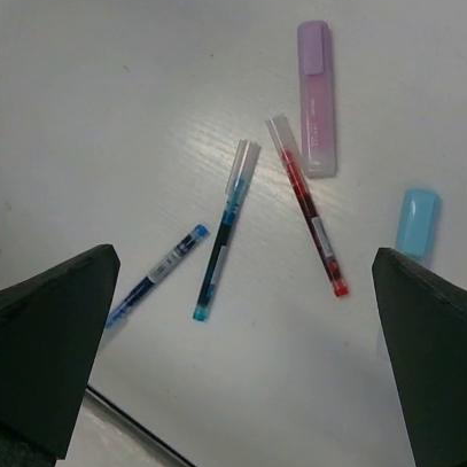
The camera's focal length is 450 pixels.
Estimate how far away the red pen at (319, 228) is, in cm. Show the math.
Physical size: about 14.1 cm
Opposite edges: (274, 117), (345, 293)
Size in pixels = sqrt((345 - 274)^2 + (293 - 117)^2) = 190 px
Distance = focal length * physical size / size in pixels = 450 * 14.1 / 190 = 33.4 cm
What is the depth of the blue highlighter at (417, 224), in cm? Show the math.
Physical size: about 2.4 cm
Opposite edges: (400, 221), (435, 228)
Size in pixels = sqrt((435 - 400)^2 + (228 - 221)^2) = 36 px
Distance = focal length * physical size / size in pixels = 450 * 2.4 / 36 = 30.0 cm
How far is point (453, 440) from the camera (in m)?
0.087
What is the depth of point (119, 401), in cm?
34.9
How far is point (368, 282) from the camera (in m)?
0.315
